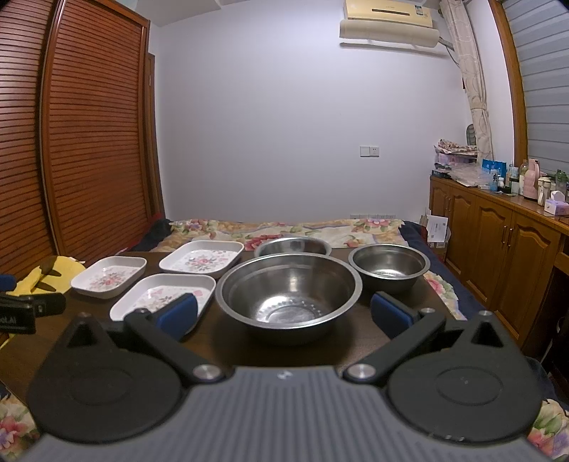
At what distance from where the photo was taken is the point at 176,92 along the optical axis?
2.023m

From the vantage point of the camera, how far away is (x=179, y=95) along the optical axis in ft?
6.651

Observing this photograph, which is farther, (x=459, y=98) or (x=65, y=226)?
(x=459, y=98)

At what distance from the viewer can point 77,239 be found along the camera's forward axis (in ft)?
2.746

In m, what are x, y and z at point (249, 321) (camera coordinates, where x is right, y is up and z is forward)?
(-0.034, -0.079, 0.236)

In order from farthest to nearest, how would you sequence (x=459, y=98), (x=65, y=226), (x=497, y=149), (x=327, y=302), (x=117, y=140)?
(x=459, y=98) → (x=497, y=149) → (x=117, y=140) → (x=65, y=226) → (x=327, y=302)

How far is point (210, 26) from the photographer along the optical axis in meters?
1.789

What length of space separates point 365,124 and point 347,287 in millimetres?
2028

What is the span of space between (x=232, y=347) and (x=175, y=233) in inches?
48.85

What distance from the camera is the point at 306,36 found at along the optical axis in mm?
1776

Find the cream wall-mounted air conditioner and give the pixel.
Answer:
(387, 14)

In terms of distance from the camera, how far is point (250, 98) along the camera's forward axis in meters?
1.997

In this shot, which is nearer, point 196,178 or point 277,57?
point 277,57

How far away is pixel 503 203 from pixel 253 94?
1989 mm

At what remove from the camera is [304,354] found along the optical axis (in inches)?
10.23

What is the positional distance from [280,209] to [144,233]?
1.226 metres

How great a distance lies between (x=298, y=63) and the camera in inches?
73.60

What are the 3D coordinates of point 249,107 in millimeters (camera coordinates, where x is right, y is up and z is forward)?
(-300, 1080, 2024)

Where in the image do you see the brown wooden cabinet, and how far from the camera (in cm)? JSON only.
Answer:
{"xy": [504, 227], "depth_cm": 104.7}
